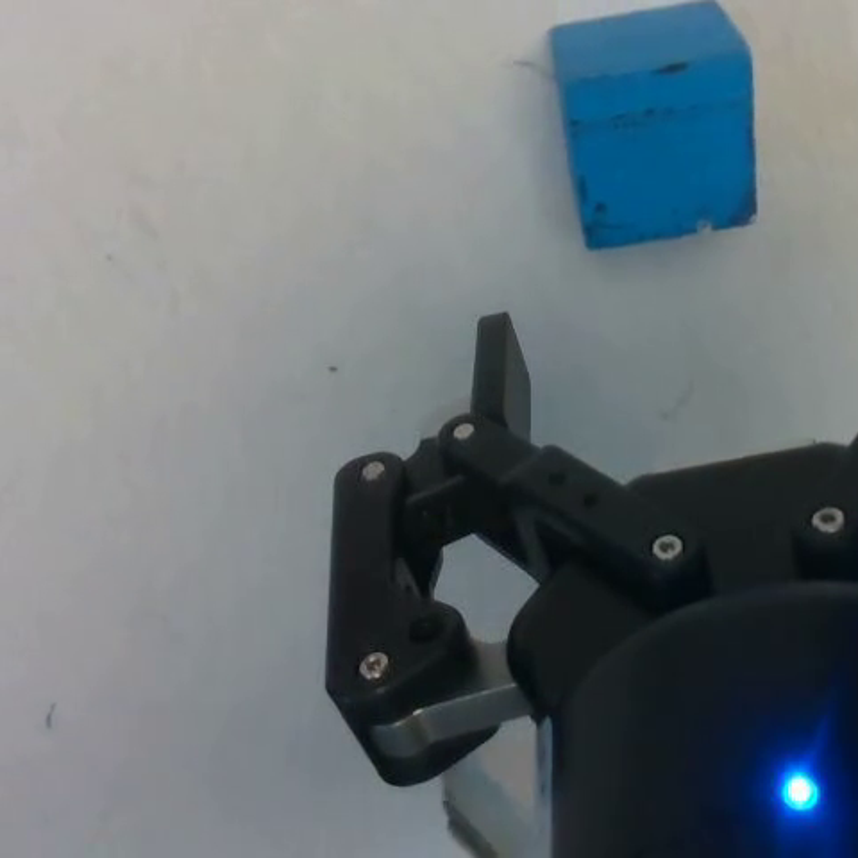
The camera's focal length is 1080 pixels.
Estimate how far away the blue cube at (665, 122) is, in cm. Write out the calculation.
Actual size: about 4.9 cm
Edges: (568, 139), (753, 108)
Size in pixels = sqrt((753 - 568)^2 + (139 - 108)^2) = 188 px
Distance from the camera = focal length * actual size / size in pixels = 1080 * 4.9 / 188 = 28.1 cm
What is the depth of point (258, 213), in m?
0.348
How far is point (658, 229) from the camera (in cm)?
30.6
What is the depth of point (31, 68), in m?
0.318
